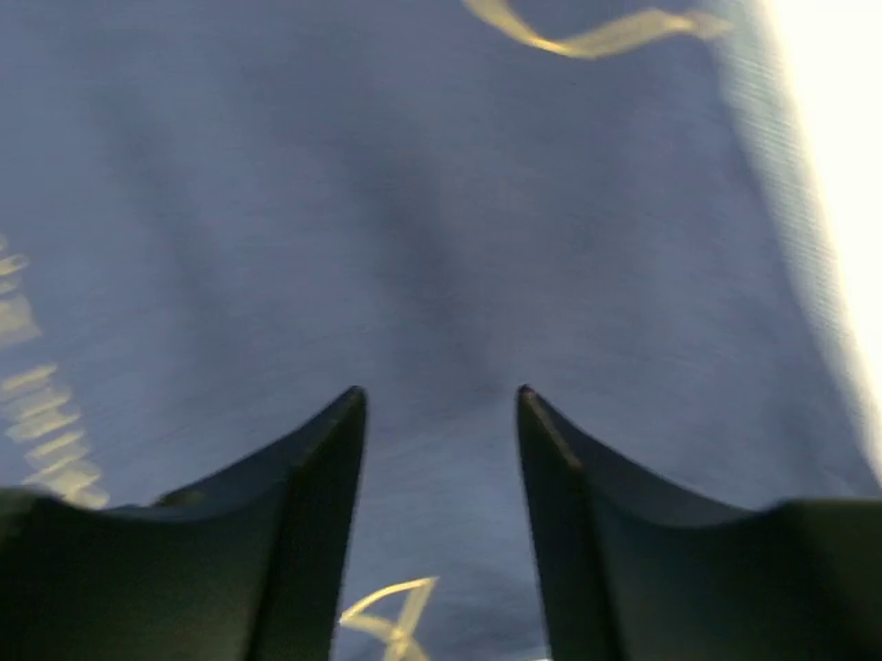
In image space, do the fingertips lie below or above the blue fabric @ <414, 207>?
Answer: below
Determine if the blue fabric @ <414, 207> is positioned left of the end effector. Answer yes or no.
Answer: yes
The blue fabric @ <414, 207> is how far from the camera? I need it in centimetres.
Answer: 23.2 centimeters
